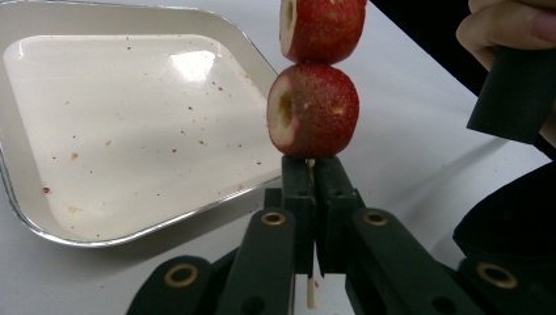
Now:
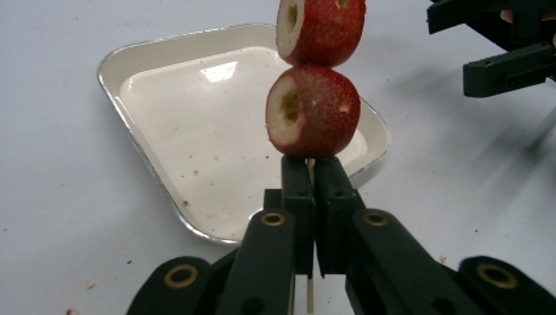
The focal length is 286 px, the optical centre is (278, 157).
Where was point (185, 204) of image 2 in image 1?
[45, 191]
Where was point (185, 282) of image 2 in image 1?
on the gripper
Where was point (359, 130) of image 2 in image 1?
hidden
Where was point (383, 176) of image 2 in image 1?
hidden
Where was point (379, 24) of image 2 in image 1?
hidden
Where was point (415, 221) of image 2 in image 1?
hidden
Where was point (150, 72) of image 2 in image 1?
[56, 38]
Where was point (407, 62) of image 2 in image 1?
[364, 79]
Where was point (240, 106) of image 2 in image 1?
[159, 92]
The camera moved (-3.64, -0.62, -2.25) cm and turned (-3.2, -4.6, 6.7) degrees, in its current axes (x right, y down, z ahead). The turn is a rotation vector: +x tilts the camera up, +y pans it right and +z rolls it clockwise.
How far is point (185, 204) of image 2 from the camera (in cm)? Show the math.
Match in image 1: (45, 191)
Lens distortion: small
With the camera's turn undone = (45, 191) rotated by (3.2, 4.6, -6.7) degrees = (87, 197)
Disparity in x = 87 - 185 = -98 px
Pixels from centre = 87 - 278 = -191 px
Depth = (focal length * move right - pixels from centre * move ahead) / disparity = (286 * (-3.64) - (-191) * (-2.25)) / (-98) = (-1041.04 - 429.75) / (-98) = -1470.79 / (-98) = 15.0 cm
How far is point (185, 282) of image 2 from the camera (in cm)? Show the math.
Match in image 1: it moves with the camera, so can't triangulate
Depth ≈ 5.5 cm
